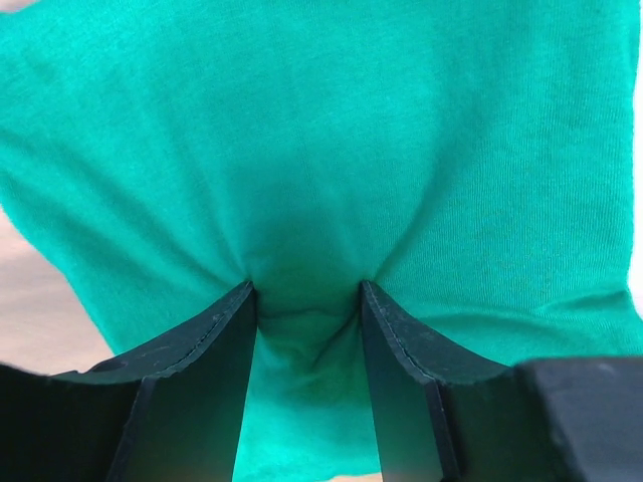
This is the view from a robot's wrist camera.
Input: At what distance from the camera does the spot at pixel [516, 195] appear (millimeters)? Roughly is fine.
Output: About 139 mm
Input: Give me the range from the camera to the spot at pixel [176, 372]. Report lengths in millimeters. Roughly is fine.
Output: About 68 mm
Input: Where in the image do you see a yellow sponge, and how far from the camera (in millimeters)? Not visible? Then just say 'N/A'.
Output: N/A
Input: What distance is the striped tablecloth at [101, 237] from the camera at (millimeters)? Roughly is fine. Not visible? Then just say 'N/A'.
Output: N/A
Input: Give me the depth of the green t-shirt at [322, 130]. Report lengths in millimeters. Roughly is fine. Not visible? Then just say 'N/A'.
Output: About 141 mm
